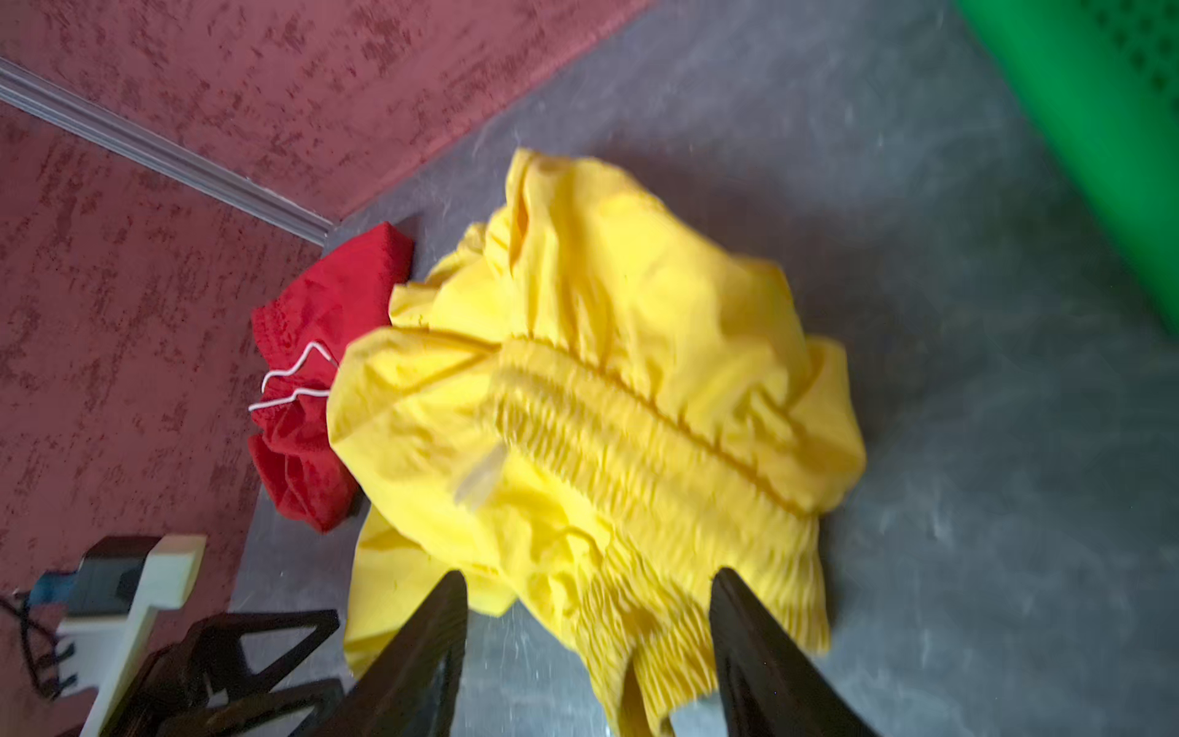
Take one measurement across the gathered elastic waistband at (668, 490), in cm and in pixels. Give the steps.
Actual size ≈ 4.8 cm
Opposite edges: (631, 540), (706, 441)
Apparent size = √((706 − 631)² + (540 − 441)²) = 124 px
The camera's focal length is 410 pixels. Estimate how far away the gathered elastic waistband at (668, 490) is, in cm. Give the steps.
Depth = focal length × actual size / apparent size = 410 × 4.8 / 124 = 15.9 cm
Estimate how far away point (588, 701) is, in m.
0.229
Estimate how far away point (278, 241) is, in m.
0.725
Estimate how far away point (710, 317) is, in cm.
16.1
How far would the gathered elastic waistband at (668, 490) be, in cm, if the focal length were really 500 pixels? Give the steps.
Depth = focal length × actual size / apparent size = 500 × 4.8 / 124 = 19.4 cm
